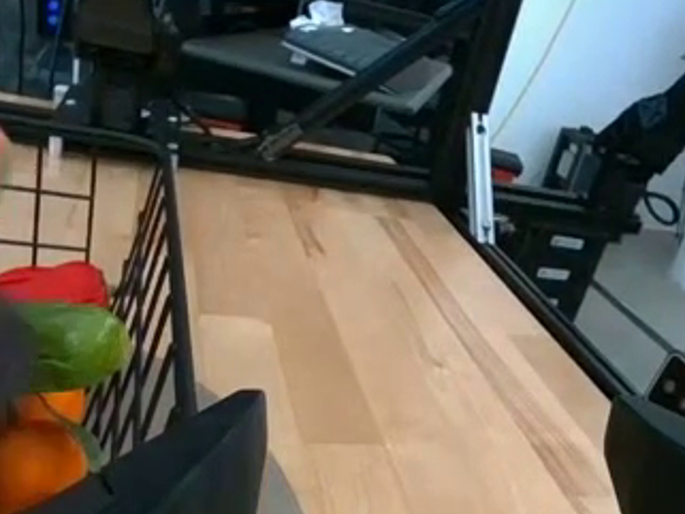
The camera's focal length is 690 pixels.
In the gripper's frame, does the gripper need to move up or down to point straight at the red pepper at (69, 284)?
down
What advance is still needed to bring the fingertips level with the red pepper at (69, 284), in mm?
219
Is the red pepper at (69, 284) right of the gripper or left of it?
left
